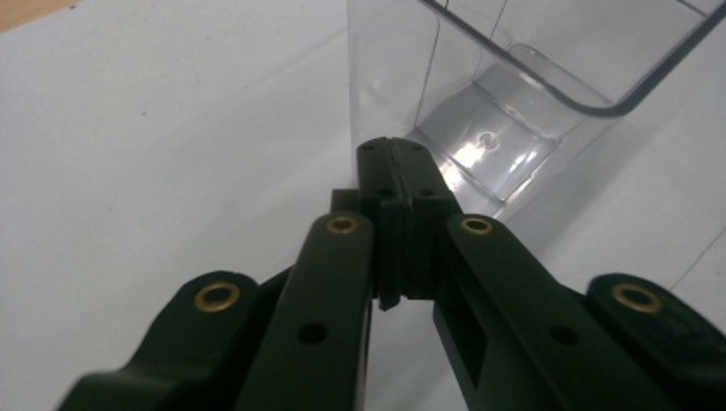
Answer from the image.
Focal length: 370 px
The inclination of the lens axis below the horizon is 66 deg.
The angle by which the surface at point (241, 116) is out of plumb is 90 deg.
